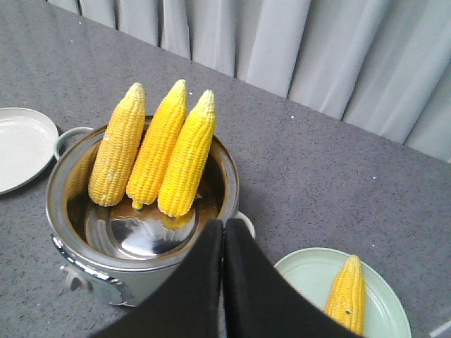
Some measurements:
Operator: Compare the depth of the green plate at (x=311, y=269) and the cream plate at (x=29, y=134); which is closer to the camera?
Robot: green plate
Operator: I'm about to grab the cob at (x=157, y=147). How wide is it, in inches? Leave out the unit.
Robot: 1.6
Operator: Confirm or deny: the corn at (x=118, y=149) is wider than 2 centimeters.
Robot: yes
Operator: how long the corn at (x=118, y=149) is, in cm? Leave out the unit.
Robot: 17.6
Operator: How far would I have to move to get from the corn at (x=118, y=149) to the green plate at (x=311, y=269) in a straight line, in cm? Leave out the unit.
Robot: 31.9
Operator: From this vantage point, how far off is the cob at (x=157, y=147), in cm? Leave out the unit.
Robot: 47.0
